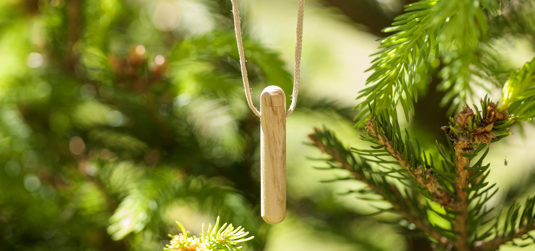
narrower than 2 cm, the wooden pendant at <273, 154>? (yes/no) Yes.
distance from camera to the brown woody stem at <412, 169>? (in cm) It's about 14.9 cm away.
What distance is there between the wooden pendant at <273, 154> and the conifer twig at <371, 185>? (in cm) My estimate is 4.7 cm.
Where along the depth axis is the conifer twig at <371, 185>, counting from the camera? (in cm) About 17.5 cm from the camera.
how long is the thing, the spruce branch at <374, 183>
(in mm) It measures roughly 75 mm.
